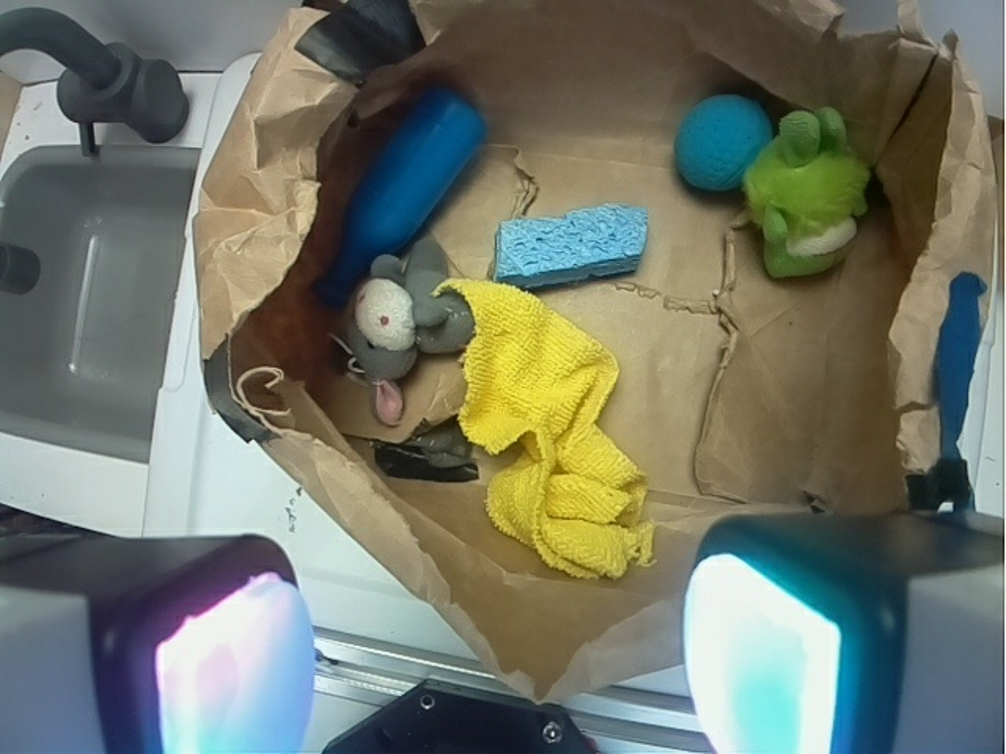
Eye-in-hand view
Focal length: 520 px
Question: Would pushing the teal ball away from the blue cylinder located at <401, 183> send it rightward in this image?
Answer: yes

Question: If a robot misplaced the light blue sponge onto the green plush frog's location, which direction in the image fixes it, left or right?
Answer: left

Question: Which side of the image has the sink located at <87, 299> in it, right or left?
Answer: left

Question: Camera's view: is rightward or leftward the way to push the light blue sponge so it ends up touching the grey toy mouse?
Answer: leftward

